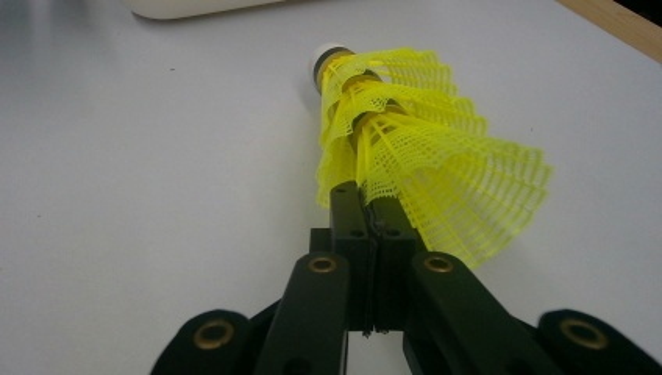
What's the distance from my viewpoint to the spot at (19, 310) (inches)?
4.8 inches
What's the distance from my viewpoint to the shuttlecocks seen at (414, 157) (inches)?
4.2 inches
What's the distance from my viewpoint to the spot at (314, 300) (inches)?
2.4 inches
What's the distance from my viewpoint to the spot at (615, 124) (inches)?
7.7 inches
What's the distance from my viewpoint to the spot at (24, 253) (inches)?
5.3 inches
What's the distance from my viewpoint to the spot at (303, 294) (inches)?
2.5 inches
